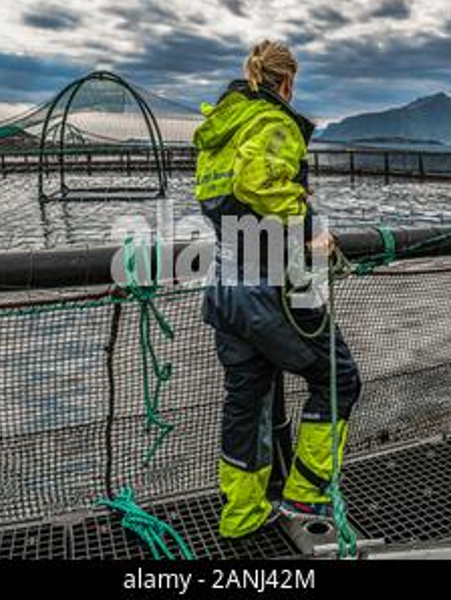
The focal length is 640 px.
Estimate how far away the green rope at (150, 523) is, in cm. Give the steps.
Opposite edges: (119, 491), (192, 559)
Real size ≈ 37.3 cm
Apparent size = √((192 - 119)² + (559 - 491)²) = 100 px
Depth = focal length × real size / apparent size = 640 × 37.3 / 100 = 238.7 cm
